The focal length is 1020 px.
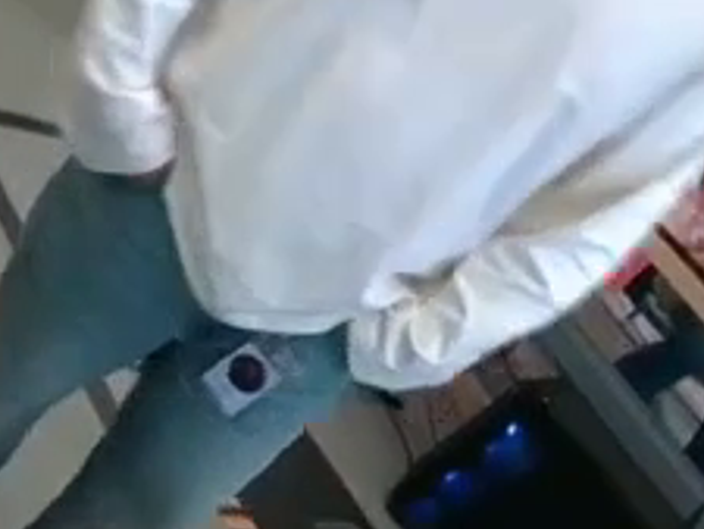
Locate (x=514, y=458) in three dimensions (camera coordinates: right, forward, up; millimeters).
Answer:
(362, 2457, -452)

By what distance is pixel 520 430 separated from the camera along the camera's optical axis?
2.455 m

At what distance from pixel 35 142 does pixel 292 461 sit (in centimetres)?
101.8

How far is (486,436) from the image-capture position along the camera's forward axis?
250.0 cm

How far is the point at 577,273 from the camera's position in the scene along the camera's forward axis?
0.906 metres

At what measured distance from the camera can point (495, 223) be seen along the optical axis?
907 mm

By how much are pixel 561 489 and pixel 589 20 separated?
1.740 metres

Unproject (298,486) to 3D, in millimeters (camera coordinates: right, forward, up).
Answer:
(-124, 2358, -514)

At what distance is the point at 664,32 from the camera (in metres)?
0.828

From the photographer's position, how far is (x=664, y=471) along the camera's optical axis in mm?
2373

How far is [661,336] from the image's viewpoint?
2.742 m

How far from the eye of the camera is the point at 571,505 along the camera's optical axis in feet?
7.794

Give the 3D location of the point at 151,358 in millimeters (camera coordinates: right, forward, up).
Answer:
(-211, 1056, -97)

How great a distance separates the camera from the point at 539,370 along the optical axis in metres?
2.959
